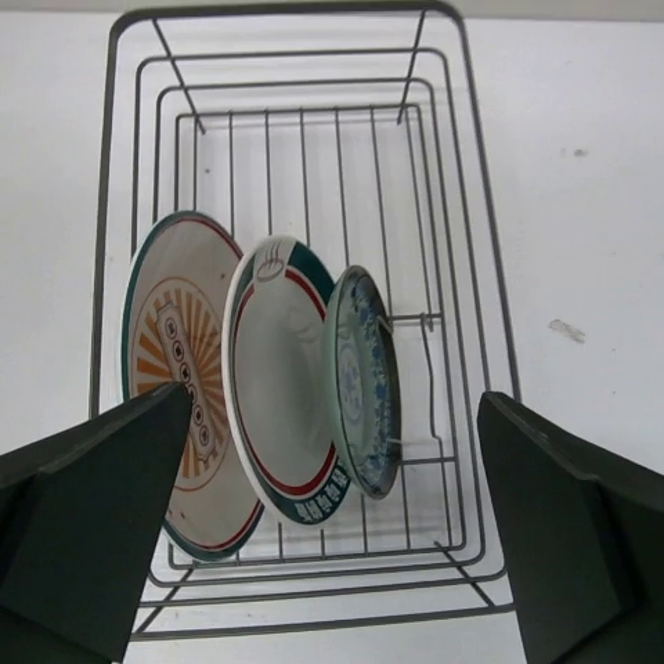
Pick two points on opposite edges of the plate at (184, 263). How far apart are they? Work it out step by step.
Real size ≈ 17.6 cm
Edge pixels: (171, 215), (201, 558)
Size in the image = √((201 − 171)² + (558 − 215)²) = 344 px
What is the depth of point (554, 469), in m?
0.093
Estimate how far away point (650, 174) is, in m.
0.481
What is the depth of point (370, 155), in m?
0.478
